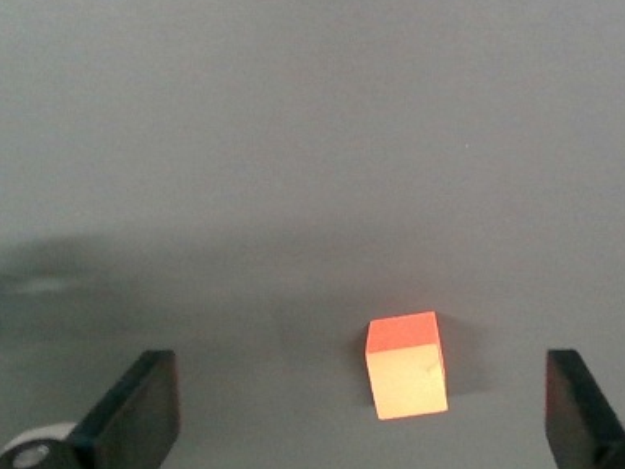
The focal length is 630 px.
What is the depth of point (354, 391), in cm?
59.9
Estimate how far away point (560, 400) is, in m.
0.136
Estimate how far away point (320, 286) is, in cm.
57.9
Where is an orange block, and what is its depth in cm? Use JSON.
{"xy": [403, 349], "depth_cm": 52.9}
